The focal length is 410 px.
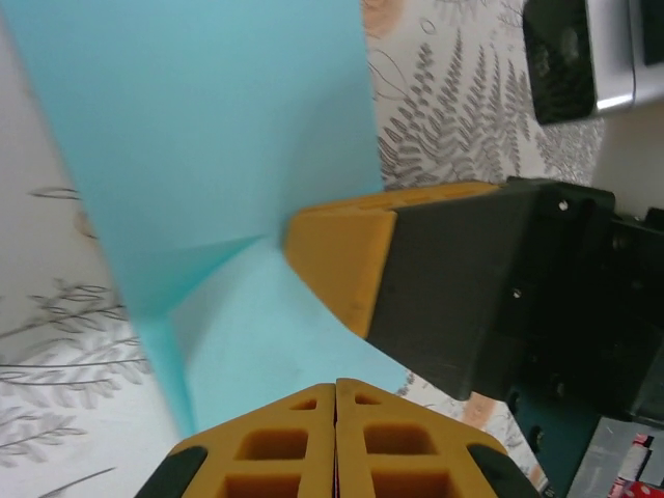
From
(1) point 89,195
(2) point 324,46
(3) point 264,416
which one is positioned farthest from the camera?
(2) point 324,46

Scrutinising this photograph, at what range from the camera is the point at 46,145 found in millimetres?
89

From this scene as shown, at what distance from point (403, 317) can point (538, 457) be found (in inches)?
1.85

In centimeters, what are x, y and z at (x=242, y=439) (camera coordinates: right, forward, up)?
(-1.4, 6.6, -3.1)

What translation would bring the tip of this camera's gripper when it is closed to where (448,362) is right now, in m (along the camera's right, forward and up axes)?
(0.030, 0.015, 0.005)

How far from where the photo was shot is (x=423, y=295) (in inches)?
4.14

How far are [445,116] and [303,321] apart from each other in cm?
10.4

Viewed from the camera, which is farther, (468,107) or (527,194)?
(468,107)

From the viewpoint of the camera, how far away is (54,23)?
86 mm

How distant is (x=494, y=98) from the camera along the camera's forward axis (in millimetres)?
193

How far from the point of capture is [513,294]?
10.6 centimetres

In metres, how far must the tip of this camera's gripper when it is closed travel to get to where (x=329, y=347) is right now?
0.064

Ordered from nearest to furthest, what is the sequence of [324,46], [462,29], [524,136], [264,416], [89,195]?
[264,416] → [89,195] → [324,46] → [462,29] → [524,136]

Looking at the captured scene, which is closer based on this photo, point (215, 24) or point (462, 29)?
point (215, 24)

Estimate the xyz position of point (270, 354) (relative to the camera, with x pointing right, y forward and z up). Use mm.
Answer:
(-20, 140, -36)

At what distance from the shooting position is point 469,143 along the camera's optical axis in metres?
0.188

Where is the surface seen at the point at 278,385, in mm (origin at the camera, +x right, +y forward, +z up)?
(-17, 145, -48)

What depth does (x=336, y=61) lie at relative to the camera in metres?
0.133

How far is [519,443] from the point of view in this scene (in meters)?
0.308

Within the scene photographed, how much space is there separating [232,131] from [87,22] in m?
0.041

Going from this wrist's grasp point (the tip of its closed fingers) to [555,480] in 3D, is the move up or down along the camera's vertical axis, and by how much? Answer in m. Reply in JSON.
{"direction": "down", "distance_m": 0.019}

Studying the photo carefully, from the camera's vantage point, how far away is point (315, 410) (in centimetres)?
7.6

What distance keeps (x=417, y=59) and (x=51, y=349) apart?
15.2 cm

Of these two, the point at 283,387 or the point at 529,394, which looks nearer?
the point at 529,394

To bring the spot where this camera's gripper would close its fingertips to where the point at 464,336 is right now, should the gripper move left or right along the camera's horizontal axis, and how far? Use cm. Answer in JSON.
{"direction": "right", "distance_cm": 3.4}

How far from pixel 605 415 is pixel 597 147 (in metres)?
0.263

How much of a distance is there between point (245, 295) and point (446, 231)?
0.065 meters
